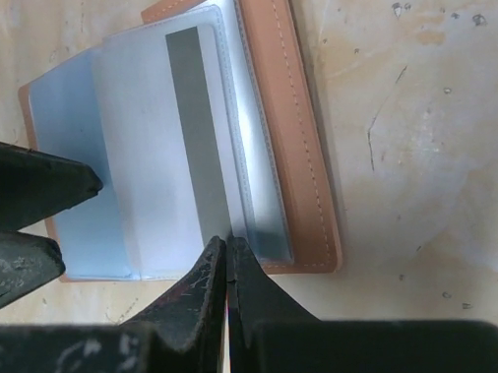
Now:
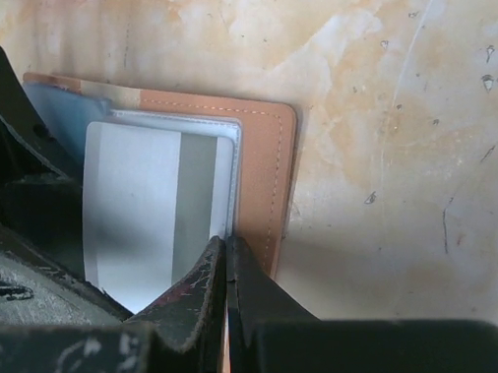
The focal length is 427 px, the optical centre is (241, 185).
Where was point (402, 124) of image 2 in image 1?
[328, 56]
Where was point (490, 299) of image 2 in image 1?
[411, 206]
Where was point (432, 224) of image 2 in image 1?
[359, 145]
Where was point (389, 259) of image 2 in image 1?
[325, 182]
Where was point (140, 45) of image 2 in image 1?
[94, 11]
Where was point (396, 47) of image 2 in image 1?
out of view
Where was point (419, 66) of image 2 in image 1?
[340, 1]
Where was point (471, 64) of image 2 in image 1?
out of view
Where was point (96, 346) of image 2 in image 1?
on the gripper
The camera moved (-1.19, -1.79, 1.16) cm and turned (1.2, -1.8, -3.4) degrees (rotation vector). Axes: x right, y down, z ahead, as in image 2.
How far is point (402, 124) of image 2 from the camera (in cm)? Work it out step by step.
In image 1: (328, 56)
Lens distortion: small
With the camera's turn undone = (328, 56) rotated by (-1.2, 1.8, 3.4) degrees = (349, 71)
Parallax in x = 349 - 402 = -53 px
Pixels from centre = 349 - 241 = 108 px
Depth = (focal length × move right - pixels from centre × move ahead) / parallax = (427 × (-1.19) - 108 × 1.16) / (-53) = (-508.13 - 125.28) / (-53) = -633.41 / (-53) = 12.0 cm
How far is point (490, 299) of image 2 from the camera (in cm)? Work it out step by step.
In image 1: (411, 206)
Lens distortion: small
With the camera's turn undone = (411, 206) rotated by (-1.2, 1.8, 3.4) degrees = (425, 226)
Parallax in y = 226 - 299 = -73 px
Pixels from centre = 226 - 185 = 41 px
Depth = (focal length × move down - pixels from centre × move ahead) / parallax = (427 × (-1.79) - 41 × 1.16) / (-73) = (-764.33 - 47.56) / (-73) = -811.89 / (-73) = 11.1 cm
